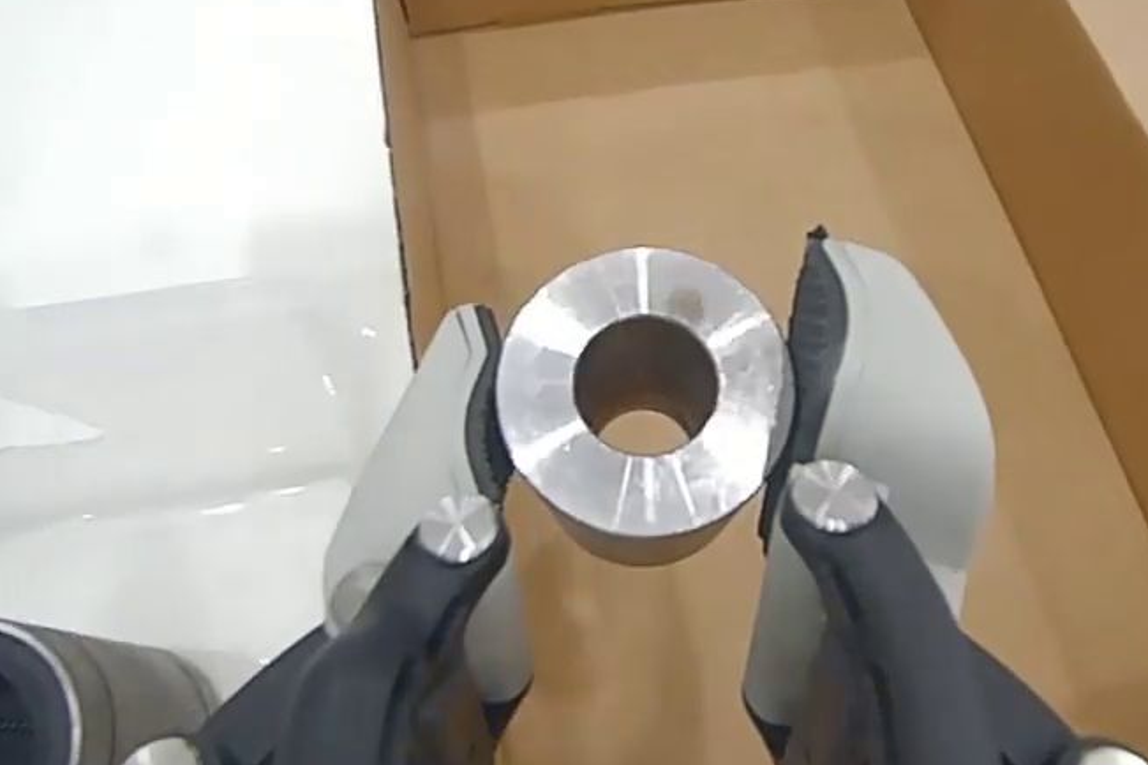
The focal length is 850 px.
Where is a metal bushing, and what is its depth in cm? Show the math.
Position in the image: (637, 309)
Opposite edges: (544, 288), (744, 501)
Apparent size = sqrt((744 - 544)**2 + (501 - 288)**2) = 292 px
Physical size ~ 3.9 cm
Distance from the camera = focal length * physical size / apparent size = 850 * 3.9 / 292 = 11.4 cm
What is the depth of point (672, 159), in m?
0.298
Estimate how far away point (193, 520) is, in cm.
23.3
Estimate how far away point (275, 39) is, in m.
0.314
